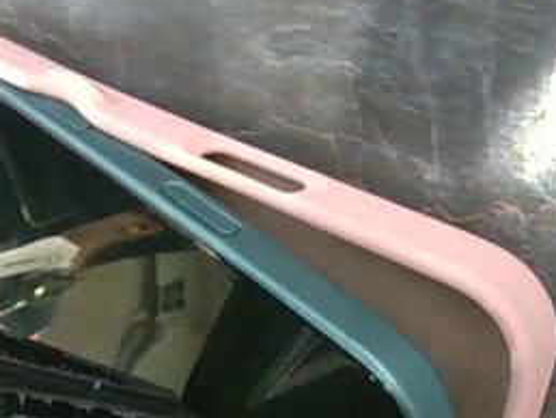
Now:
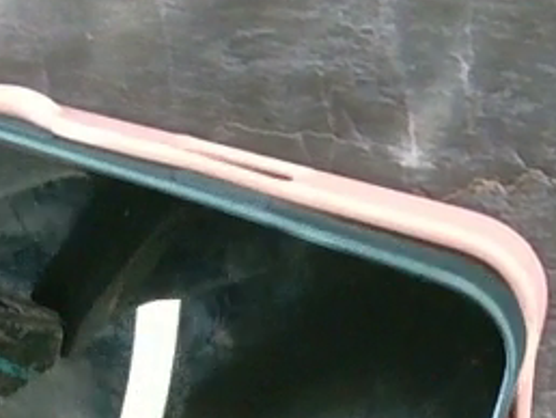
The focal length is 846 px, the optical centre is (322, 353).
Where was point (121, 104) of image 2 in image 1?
[182, 88]
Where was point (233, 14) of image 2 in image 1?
[272, 7]
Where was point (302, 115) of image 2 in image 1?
[334, 116]
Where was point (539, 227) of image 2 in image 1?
out of view
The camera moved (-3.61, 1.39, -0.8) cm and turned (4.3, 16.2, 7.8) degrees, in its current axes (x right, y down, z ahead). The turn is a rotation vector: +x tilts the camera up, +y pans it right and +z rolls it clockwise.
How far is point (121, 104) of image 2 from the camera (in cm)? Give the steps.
Same point in image 1: (182, 88)
Lens distortion: small
Corrected for the turn = (182, 88) rotated by (-4.3, -16.2, -7.8) degrees = (-111, 174)
Disparity in x = -111 - 121 = -232 px
Pixels from centre = -111 - 322 = -433 px
Depth = (focal length × move right - pixels from centre × move ahead) / disparity = (846 × (-3.61) - (-433) × (-0.8)) / (-232) = (-3054.06 - 346.4) / (-232) = -3400.46 / (-232) = 14.7 cm
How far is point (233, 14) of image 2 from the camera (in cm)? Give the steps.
Same point in image 1: (272, 7)
Lens distortion: small
Corrected for the turn = (272, 7) rotated by (-4.3, -16.2, -7.8) degrees = (-19, 86)
Disparity in x = -19 - 233 = -252 px
Pixels from centre = -19 - 322 = -341 px
Depth = (focal length × move right - pixels from centre × move ahead) / disparity = (846 × (-3.61) - (-341) × (-0.8)) / (-252) = (-3054.06 - 272.8) / (-252) = -3326.86 / (-252) = 13.2 cm
